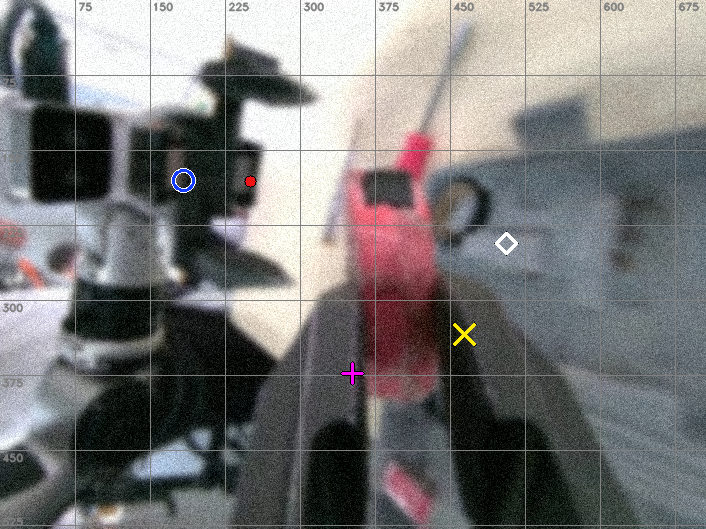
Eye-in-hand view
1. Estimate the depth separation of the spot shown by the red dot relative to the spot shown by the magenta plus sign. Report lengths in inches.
Approx. 6.9 inches
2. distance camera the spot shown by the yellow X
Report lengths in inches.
Approx. 2.8 inches
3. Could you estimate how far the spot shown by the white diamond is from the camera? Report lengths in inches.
Approx. 8.9 inches
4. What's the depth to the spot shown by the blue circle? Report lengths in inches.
Approx. 8.3 inches
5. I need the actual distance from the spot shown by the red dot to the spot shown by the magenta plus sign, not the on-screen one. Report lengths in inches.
Approx. 7.7 inches
